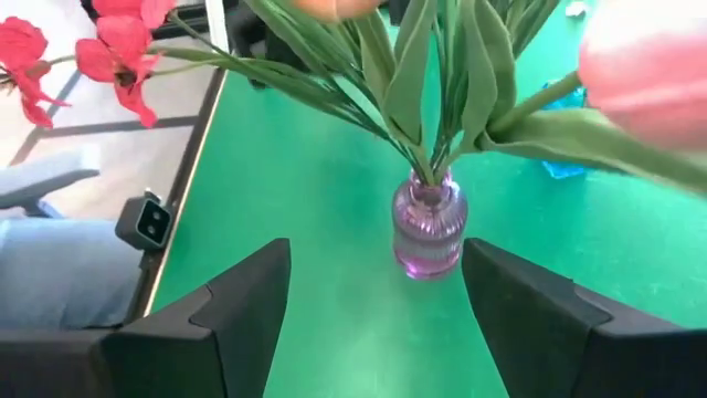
the pink vase side-to-side offset: 48 millimetres to the right
axial distance tip to the pink vase: 152 millimetres
